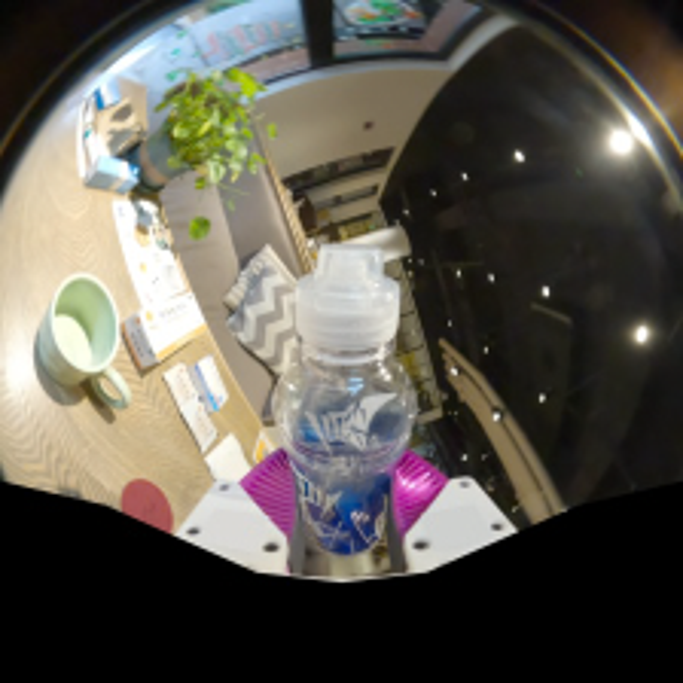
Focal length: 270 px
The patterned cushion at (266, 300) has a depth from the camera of 118 cm.
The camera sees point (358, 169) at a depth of 401 cm.
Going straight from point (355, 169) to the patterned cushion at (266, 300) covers 404 cm.
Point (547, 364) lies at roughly 256 cm from the camera.
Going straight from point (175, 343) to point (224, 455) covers 23 cm.
